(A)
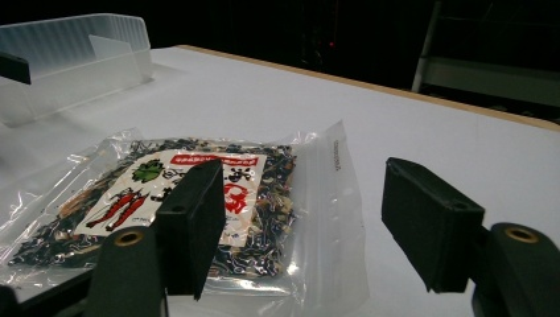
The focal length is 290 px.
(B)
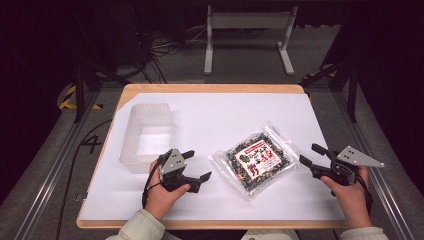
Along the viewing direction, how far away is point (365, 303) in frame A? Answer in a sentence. Point (365, 303) in frame A lies at roughly 17 centimetres from the camera.
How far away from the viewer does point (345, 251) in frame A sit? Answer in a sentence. Point (345, 251) in frame A appears at a camera distance of 19 centimetres.
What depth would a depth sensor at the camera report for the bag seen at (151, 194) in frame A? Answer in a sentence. The depth of the bag seen at (151, 194) in frame A is 22 centimetres.
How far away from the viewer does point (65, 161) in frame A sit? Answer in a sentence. Looking through the camera, point (65, 161) in frame A is about 29 centimetres away.
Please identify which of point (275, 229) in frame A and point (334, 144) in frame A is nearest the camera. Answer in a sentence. Comparing how far point (275, 229) in frame A and point (334, 144) in frame A are from the camera, the nearer is point (275, 229) in frame A.
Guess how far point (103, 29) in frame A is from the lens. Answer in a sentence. Seen from the camera, point (103, 29) in frame A lies at a depth of 50 centimetres.
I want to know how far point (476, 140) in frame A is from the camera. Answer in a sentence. The distance between the lens and point (476, 140) in frame A is 31 centimetres.
